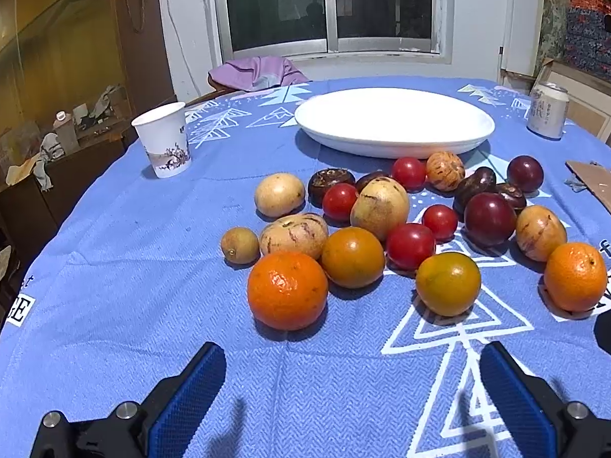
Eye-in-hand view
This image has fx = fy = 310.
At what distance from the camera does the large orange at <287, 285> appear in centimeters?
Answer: 15.5 centimeters
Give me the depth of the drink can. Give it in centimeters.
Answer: 36.5 centimeters
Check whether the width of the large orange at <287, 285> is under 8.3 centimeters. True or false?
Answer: true
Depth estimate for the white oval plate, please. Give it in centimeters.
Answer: 40.7 centimeters
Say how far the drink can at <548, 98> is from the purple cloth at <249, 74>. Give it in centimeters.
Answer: 107.2 centimeters
